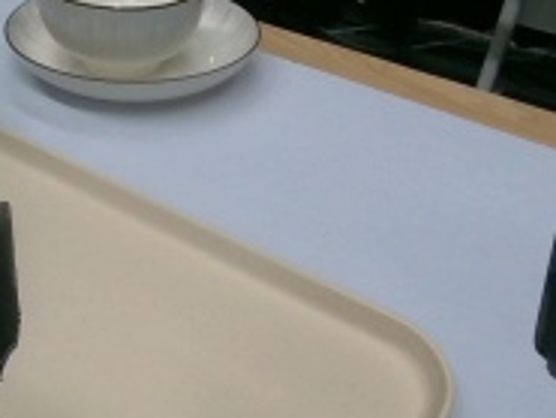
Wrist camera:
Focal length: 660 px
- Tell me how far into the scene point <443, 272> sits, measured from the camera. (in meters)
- Close to 0.336 meters.
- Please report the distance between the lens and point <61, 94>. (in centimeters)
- It's 43.3 centimeters away.
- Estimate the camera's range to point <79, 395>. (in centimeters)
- Looks like 24.6 centimeters.
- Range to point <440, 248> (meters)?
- Point <440, 248> sits about 0.351 meters away.
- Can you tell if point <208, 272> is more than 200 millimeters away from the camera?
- yes
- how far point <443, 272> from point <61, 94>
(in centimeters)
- About 27.2 centimeters.
